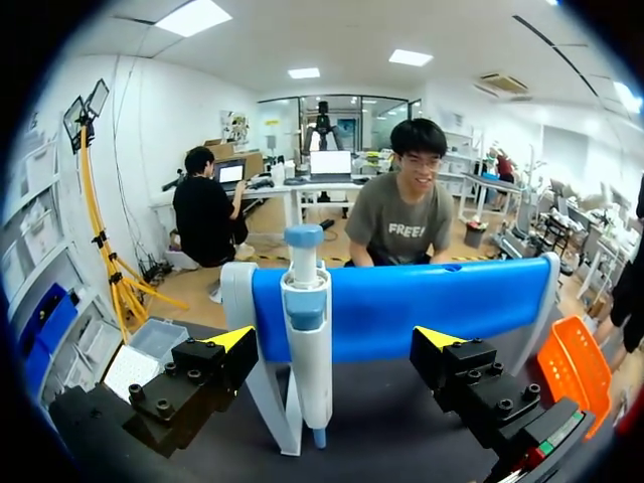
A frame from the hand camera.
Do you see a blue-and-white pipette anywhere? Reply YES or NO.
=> YES
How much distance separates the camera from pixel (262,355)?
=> 0.13 meters
